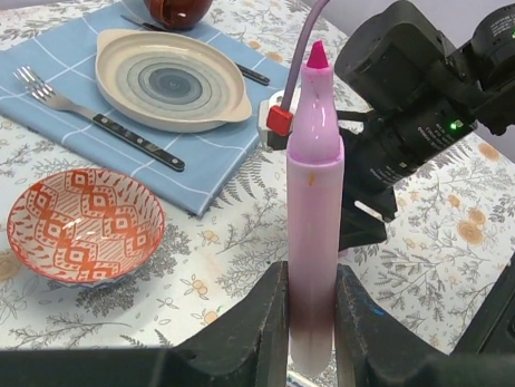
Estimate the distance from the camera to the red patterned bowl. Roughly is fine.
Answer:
about 41 cm
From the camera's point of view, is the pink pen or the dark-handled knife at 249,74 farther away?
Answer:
the dark-handled knife
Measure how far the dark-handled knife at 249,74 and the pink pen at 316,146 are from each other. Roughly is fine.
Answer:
about 59 cm
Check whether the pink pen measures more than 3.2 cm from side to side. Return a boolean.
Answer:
false
